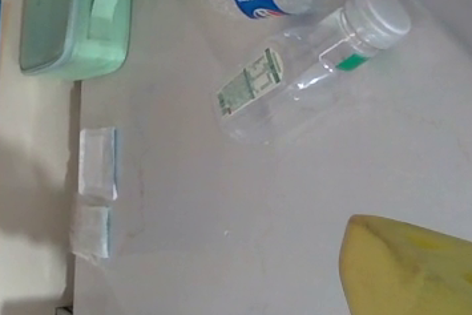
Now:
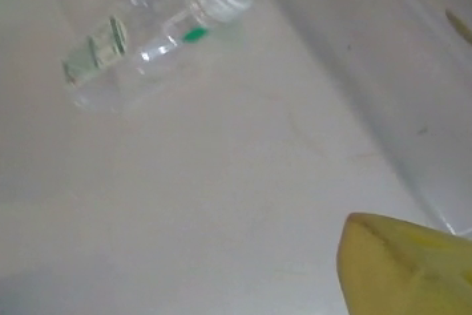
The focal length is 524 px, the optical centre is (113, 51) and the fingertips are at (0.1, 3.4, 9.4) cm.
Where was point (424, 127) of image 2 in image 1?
out of view
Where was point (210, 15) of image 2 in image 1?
[368, 42]
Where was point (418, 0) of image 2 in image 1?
out of view
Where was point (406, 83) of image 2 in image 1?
out of view
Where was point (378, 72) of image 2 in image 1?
out of view
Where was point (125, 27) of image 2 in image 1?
[280, 57]
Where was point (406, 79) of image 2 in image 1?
out of view
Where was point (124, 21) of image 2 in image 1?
[279, 52]
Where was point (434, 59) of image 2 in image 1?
out of view
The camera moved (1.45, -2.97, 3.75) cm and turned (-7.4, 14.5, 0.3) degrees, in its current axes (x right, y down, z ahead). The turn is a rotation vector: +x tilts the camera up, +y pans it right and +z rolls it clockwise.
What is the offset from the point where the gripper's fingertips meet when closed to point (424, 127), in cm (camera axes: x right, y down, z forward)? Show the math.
Same point in image 1: out of view, so can't triangulate
Depth by eye ≈ 22.6 cm
Right of the camera ≈ 13.6 cm
Down from the camera ≈ 3.3 cm
From the fingertips = (right, down, depth) − fingertips = (13.6, 3.3, 22.6) − (0.1, 3.4, 9.4) = (13.5, -0.1, 13.2) cm
Between the fingers? no
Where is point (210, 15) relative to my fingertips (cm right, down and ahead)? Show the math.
Same point in image 1: (368, 42)
Lens distortion: small
Corrected for the turn = (368, 42) rotated by (7.4, -14.5, -0.3) degrees = (220, -24)
Parallax in y = -24 − 15 = -39 px
Pixels from centre = -24 − 51 = -75 px
Depth = (focal length × move down − pixels from centre × move ahead) ÷ parallax = (524 × (-2.97) − (-75) × 3.75) ÷ (-39) = (-1556.28 − (-281.25)) ÷ (-39) = -1275.03 ÷ (-39) = 32.7 cm
Right of the camera = (x − centre x) × depth ÷ focal length = (210 − 113) × 32.7 ÷ 524 = 6.1 cm
Down from the camera = (y − centre y) × depth ÷ focal length = (15 − 51) × 32.7 ÷ 524 = -2.2 cm
From the fingertips = (right, down, depth) − fingertips = (6.1, -2.2, 32.7) − (0.1, 3.4, 9.4) = (6.0, -5.6, 23.3) cm
Between the fingers? no
